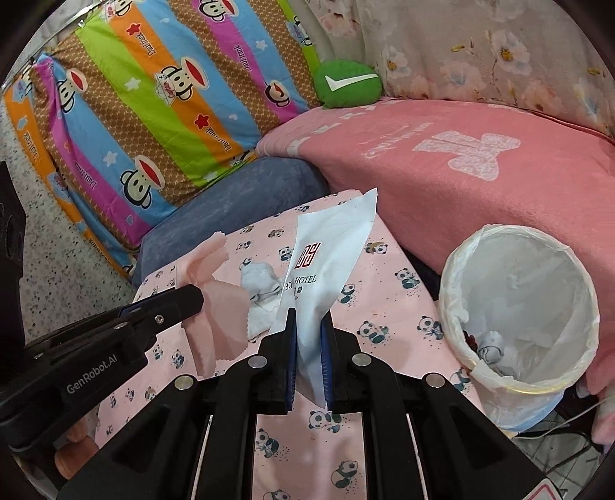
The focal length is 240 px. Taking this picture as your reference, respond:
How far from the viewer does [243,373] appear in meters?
0.07

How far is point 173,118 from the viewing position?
0.71 meters

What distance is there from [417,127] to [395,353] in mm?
615

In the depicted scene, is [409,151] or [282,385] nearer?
[282,385]

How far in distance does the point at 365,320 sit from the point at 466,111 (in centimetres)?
80.0

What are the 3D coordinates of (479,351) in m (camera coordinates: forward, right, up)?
(0.350, 0.332, -0.179)

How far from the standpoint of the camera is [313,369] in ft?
0.35

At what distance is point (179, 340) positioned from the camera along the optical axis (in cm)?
35.5

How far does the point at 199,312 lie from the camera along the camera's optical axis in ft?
0.44

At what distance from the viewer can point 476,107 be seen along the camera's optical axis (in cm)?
57.4

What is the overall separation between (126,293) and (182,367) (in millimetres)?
692

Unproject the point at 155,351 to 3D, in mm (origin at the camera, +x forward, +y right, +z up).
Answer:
(358, -290, -174)

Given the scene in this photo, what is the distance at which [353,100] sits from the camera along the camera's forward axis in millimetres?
977

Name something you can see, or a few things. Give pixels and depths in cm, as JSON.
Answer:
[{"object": "white-lined round bin", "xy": [461, 269], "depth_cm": 25.6}, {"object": "white paper sachet", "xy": [331, 246], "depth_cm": 11.1}, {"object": "green cushion", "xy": [348, 87], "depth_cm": 94.5}, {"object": "striped quilt", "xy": [154, 96], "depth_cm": 61.4}]

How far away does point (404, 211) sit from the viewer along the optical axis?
0.50 m

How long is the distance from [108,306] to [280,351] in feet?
2.99

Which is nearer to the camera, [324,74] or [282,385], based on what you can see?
[282,385]

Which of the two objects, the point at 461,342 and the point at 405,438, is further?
the point at 461,342
